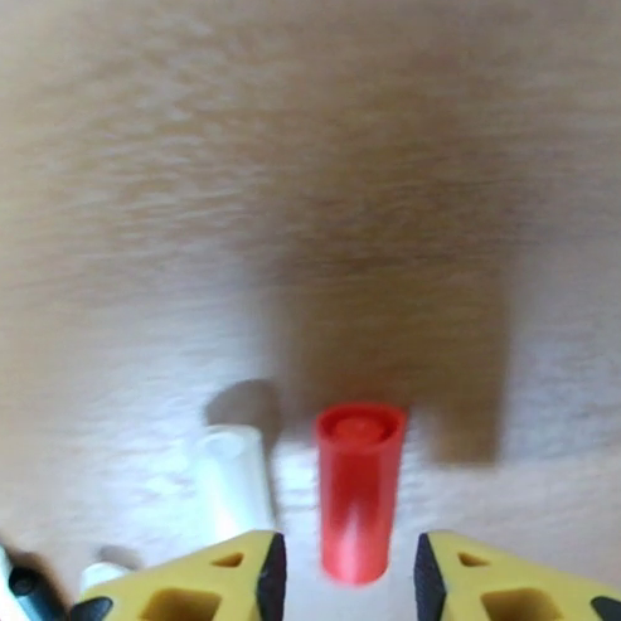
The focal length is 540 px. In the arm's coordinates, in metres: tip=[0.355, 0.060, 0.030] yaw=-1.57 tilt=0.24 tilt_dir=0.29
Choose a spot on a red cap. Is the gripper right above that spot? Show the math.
Red cap: pixel (360, 436)
Spot straight below the gripper: (377, 520)
Gap right in the image ≈ -0.003 m
Gap up in the image ≈ 0.018 m
Image right, in the arm's axes = (cos(yaw), sin(yaw)) = (cos(-1.57), sin(-1.57)) = (0.001, -1.000)
Image up, in the arm's axes = (-sin(yaw), cos(yaw)) = (1.000, 0.001)
Move = gap right * image right + gap up * image up = -0.003 * (0.001, -1.000) + 0.018 * (1.000, 0.001) = (0.018, 0.003) m
New position = tip + move = (0.355, 0.060) + (0.018, 0.003) = (0.373, 0.063) m
Distance to move = sqrt(0.018^2 + 0.003^2) = 0.018 m
Lined up (within 0.02 m)? 0.018 < 0.02, so yes
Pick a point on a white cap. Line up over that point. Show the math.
White cap: pixel (227, 460)
Spot straight below the gripper: (377, 520)
Gap right in the image ≈ -0.030 m
Gap up in the image ≈ 0.010 m
Image right, in the arm's axes = (cos(yaw), sin(yaw)) = (cos(-1.57), sin(-1.57)) = (0.001, -1.000)
Image up, in the arm's axes = (-sin(yaw), cos(yaw)) = (1.000, 0.001)
Move = gap right * image right + gap up * image up = -0.030 * (0.001, -1.000) + 0.010 * (1.000, 0.001) = (0.010, 0.030) m
New position = tip + move = (0.355, 0.060) + (0.010, 0.030) = (0.365, 0.090) m
Distance to move = sqrt(0.010^2 + 0.030^2) = 0.032 m
Lined up before the move (within 0.02 m)? 0.032 >= 0.02, so no
